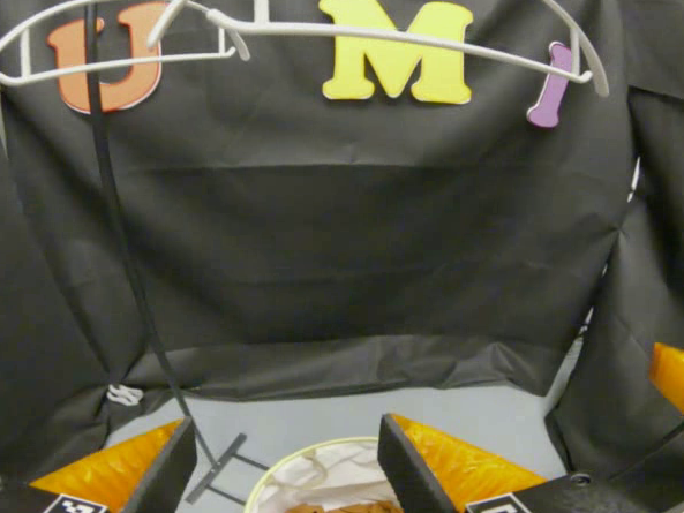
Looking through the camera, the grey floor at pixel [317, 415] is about forty-three inches away.
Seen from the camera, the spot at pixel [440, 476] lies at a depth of four inches.
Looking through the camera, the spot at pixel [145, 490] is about three inches away.
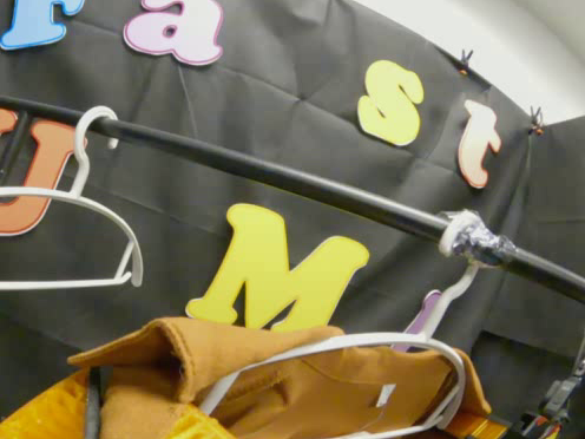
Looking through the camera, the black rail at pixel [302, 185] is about nine inches away.
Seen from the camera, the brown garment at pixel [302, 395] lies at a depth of seven inches.
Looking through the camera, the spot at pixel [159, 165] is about twenty-six inches away.
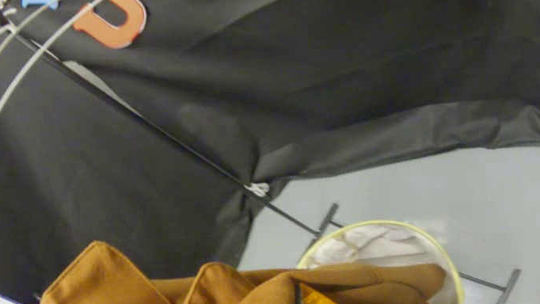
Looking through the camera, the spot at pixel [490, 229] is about twenty-five inches away.
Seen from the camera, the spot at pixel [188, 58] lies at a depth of twenty-eight inches.
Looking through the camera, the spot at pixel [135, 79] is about thirty-two inches away.
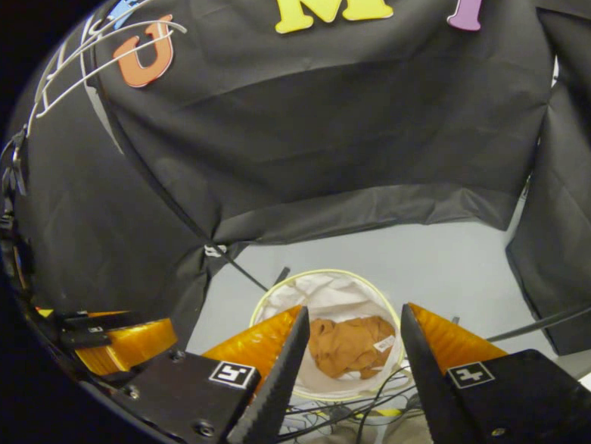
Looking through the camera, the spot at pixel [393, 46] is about twenty inches away.
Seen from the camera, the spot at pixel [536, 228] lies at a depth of twenty-three inches.
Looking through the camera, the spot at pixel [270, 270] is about forty-nine inches away.
